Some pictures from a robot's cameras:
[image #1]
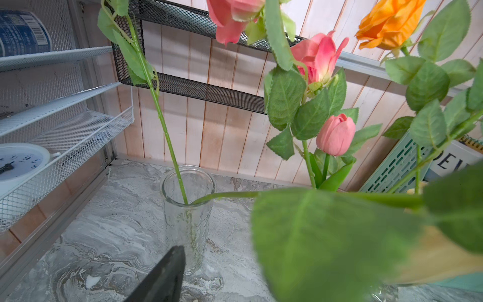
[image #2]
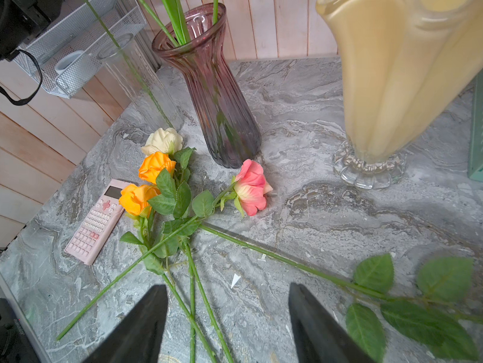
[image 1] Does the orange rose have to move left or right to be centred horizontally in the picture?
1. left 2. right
1.

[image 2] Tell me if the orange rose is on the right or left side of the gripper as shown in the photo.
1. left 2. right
1.

